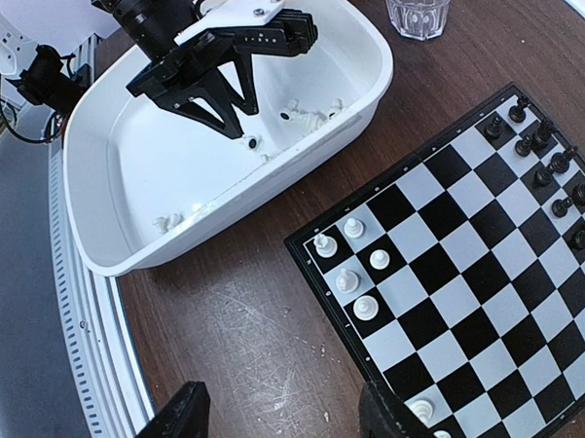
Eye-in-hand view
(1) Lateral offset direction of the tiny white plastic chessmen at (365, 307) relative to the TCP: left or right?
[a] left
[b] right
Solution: b
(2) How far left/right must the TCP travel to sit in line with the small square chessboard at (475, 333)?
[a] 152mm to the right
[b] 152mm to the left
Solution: a
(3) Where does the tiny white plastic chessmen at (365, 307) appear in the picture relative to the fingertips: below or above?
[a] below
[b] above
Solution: b
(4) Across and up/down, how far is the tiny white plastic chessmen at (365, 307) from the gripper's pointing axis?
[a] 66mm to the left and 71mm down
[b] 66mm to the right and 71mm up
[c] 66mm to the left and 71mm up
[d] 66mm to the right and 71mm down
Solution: d
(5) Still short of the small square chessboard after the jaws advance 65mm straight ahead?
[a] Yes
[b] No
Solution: a
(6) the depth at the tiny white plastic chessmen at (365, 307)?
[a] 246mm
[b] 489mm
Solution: a
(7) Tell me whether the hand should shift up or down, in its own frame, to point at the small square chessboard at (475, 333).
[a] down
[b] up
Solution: a
